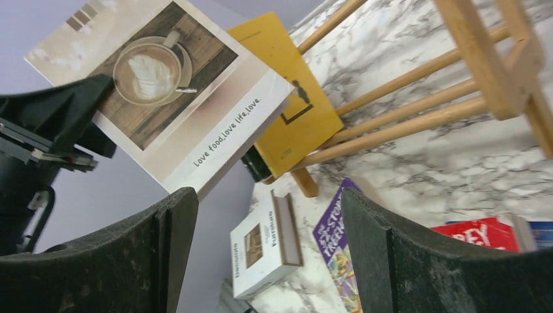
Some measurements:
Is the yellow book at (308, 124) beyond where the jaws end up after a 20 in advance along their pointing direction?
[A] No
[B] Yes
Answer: [A]
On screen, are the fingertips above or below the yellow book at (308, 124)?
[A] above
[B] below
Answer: [B]
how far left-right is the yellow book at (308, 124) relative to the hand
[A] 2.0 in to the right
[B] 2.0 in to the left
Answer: [A]
